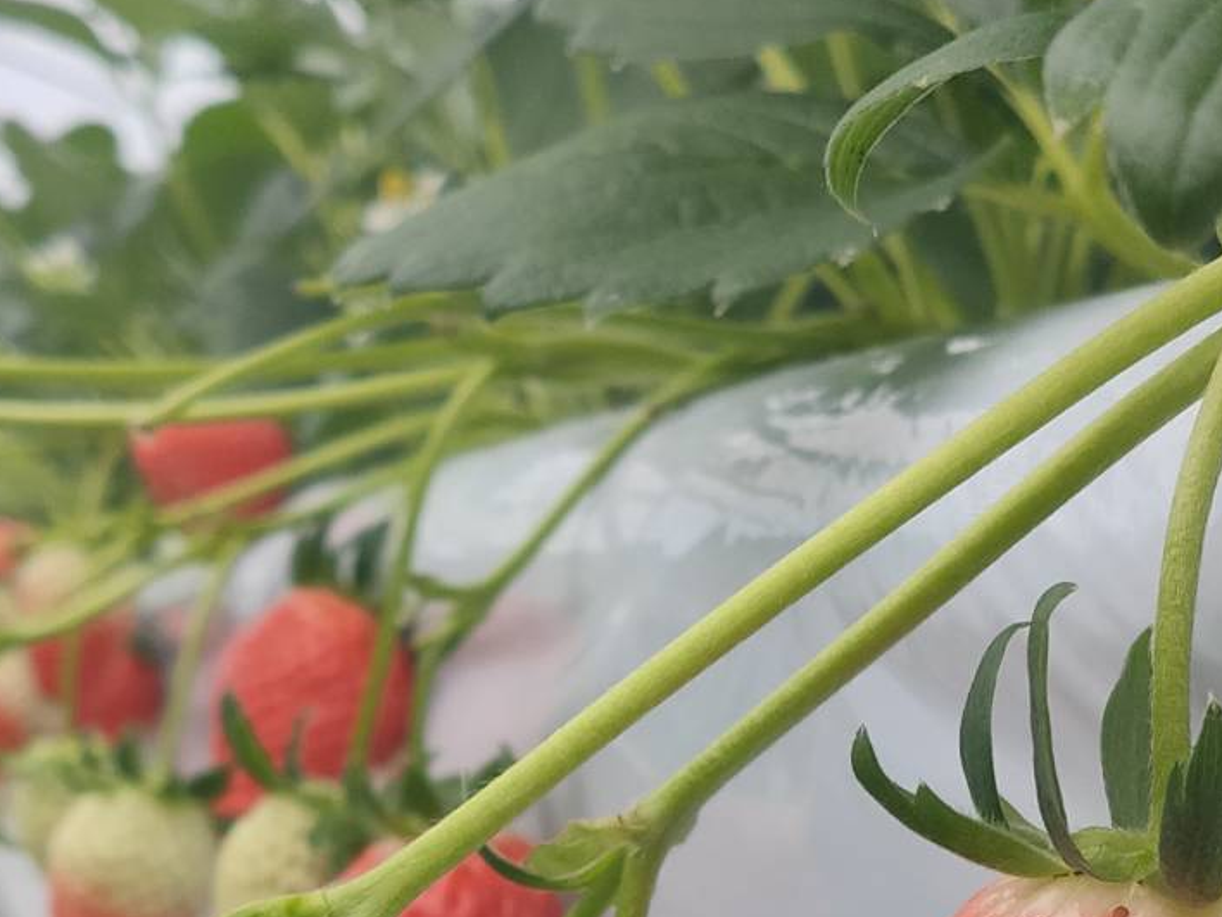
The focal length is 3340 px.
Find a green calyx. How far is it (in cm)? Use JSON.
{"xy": [1203, 802], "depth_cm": 21.5}
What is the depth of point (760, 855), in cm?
34.1
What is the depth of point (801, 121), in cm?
30.3
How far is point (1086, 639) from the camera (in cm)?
27.3
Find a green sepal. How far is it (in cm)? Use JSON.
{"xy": [1046, 729], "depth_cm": 21.7}
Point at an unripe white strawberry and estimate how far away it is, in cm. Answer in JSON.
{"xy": [261, 879], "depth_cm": 39.2}
